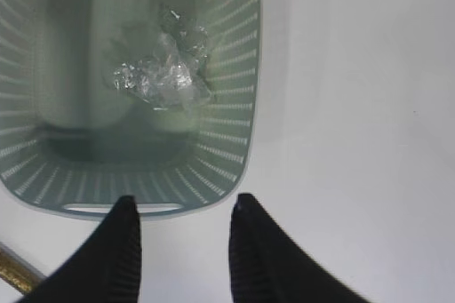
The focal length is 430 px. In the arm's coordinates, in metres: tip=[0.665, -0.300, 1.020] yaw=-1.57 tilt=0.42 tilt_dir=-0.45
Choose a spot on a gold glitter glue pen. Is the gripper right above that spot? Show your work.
Gold glitter glue pen: pixel (1, 263)
Where the gripper would land: (123, 133)
Gap right in the image ≈ -0.088 m
Gap up in the image ≈ -0.089 m
Image right, in the arm's axes = (cos(yaw), sin(yaw)) = (cos(-1.57), sin(-1.57)) = (0.001, -1.000)
Image up, in the arm's axes = (-sin(yaw), cos(yaw)) = (1.000, 0.001)
Move = gap right × image right + gap up × image up = -0.088 × (0.001, -1.000) + (-0.089) × (1.000, 0.001) = (-0.089, 0.088) m
New position = tip + move = (0.665, -0.300) + (-0.089, 0.088) = (0.576, -0.212) m
Distance to move = √((-0.089)² + 0.088²) = 0.125 m
Lined up (within 0.02 m)? 0.125 ≥ 0.02, so no
